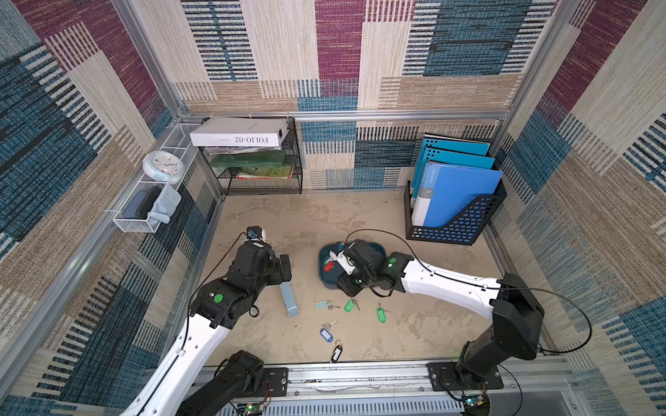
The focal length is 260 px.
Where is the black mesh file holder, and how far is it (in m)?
(463, 229), 0.974 m
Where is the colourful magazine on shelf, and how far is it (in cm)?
(268, 172), 102.2 cm
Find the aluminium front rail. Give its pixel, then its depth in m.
(533, 387), 0.735 m
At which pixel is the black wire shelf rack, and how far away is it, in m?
(239, 170), 1.043 m
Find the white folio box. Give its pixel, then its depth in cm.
(249, 131), 83.2 cm
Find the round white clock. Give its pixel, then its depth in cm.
(163, 165), 76.3 cm
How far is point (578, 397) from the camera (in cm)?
73.3
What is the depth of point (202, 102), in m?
0.92
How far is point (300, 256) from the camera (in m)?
1.02
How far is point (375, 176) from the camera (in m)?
1.22
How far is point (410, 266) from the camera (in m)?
0.58
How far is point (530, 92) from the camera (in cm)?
88.2
